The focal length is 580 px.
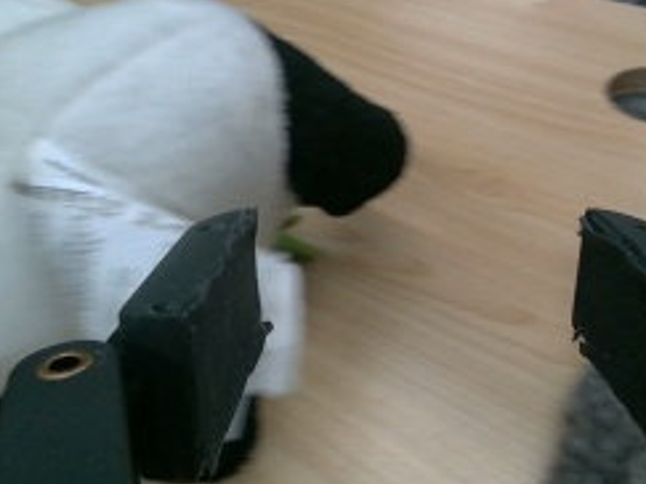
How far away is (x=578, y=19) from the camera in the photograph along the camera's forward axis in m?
0.35

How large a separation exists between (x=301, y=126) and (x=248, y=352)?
0.12 meters

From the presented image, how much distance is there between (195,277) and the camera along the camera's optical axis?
78 mm

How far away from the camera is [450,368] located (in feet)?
0.72

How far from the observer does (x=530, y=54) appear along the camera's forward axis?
33.5 centimetres

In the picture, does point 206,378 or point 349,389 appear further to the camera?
point 349,389

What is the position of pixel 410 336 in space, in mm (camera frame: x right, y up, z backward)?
(36, -38, -231)

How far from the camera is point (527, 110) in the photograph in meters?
0.30

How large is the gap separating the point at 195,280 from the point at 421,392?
0.518 feet

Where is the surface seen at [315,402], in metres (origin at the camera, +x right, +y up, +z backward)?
(-0.002, -0.060, -0.221)

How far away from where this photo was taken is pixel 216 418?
0.08 metres

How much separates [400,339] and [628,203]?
0.410 ft

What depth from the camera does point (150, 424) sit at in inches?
2.86

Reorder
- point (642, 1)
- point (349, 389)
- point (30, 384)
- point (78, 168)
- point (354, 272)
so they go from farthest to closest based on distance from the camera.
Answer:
point (642, 1) > point (354, 272) > point (349, 389) > point (78, 168) > point (30, 384)

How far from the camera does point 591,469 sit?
181 millimetres

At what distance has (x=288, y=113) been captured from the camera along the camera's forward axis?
0.19 m

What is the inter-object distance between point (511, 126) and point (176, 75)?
0.20m

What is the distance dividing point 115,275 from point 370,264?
13.5cm

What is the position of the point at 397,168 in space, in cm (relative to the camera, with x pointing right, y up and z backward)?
(3.0, 2.9, -22.5)

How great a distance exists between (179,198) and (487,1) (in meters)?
0.30

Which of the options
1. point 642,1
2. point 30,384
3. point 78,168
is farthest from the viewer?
point 642,1

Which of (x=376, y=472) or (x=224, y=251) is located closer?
(x=224, y=251)

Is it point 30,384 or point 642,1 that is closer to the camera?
point 30,384
